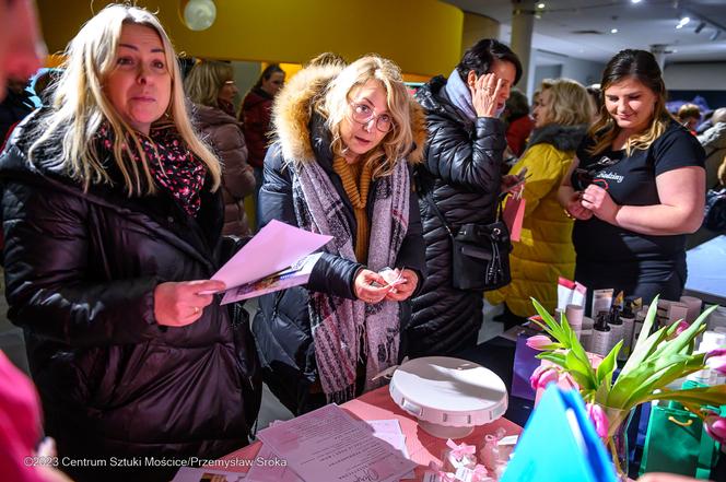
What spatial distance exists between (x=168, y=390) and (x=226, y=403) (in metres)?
0.17

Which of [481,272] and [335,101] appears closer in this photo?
[335,101]

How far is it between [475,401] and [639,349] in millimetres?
358

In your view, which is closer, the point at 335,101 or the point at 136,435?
the point at 136,435

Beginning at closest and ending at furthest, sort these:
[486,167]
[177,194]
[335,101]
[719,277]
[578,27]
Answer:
[177,194] → [335,101] → [486,167] → [719,277] → [578,27]

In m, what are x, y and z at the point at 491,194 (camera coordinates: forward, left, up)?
(2.10, -0.52, 0.19)

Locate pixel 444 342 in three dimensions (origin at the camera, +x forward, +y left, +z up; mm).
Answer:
(2139, -335, -418)

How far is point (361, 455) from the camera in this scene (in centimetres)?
108

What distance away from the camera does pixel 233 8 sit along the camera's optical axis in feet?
13.5

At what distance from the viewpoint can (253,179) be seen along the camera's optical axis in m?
3.37

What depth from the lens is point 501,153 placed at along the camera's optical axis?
1979 millimetres

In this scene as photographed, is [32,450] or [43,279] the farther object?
[43,279]

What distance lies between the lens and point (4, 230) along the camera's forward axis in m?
1.05

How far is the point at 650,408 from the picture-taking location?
128cm

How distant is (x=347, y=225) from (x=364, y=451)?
0.72 metres

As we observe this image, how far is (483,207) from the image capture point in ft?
6.91

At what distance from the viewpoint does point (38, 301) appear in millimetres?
1021

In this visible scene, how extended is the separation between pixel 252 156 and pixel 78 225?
11.7 feet

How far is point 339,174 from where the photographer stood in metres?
1.65

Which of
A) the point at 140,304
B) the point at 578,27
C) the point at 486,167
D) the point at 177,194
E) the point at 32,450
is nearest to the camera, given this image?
the point at 32,450

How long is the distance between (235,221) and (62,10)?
1.99 metres

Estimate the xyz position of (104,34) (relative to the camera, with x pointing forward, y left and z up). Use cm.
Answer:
(113, 56, 45)

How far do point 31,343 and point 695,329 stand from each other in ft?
4.60
